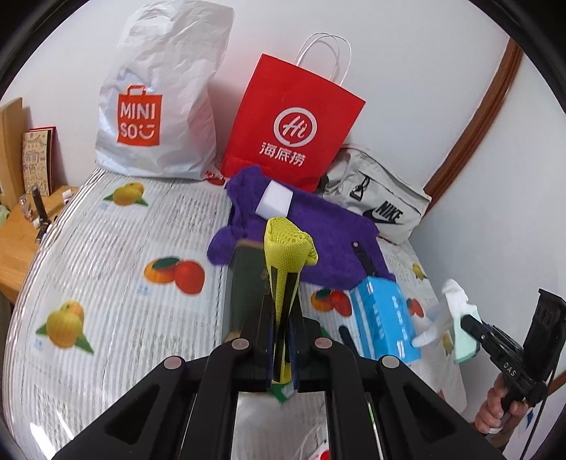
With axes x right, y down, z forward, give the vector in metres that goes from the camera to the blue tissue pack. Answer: [0.157, 0.124, 0.275]
